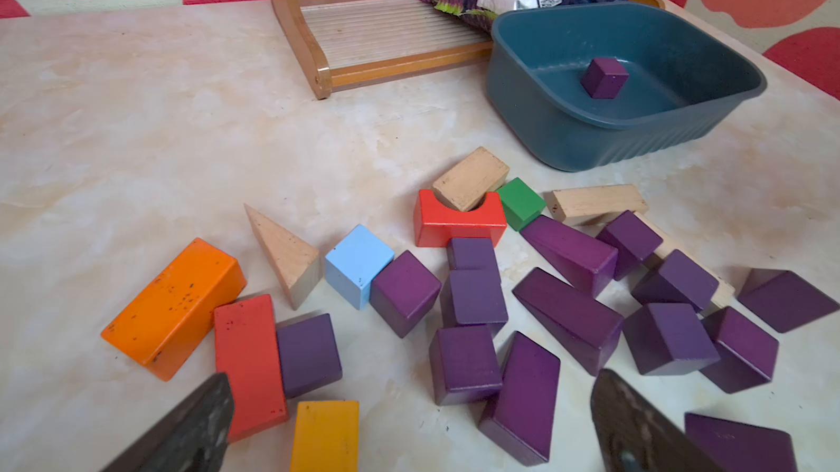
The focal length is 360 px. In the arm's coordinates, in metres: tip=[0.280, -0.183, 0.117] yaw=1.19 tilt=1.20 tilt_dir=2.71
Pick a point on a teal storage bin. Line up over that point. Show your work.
Teal storage bin: pixel (594, 140)
Going straight down, the gripper lands at: (381, 448)
Offset right in the picture ≈ 0.153 m
Offset up in the picture ≈ 0.178 m
Picture right, in the arm's axes = (cos(yaw), sin(yaw)) = (cos(1.19), sin(1.19)) = (0.372, 0.928)
Picture up, in the arm's axes = (-sin(yaw), cos(yaw)) = (-0.928, 0.372)
Move = offset right × picture right + offset up × picture up = 0.153 × (0.372, 0.928) + 0.178 × (-0.928, 0.372) = (-0.108, 0.208) m
Target = tip + move = (0.280, -0.183) + (-0.108, 0.208) = (0.172, 0.025) m
Length of the move = √((-0.108)² + 0.208²) = 0.234 m
Lined up before moving (within 0.02 m)? 0.234 ≥ 0.02, so no
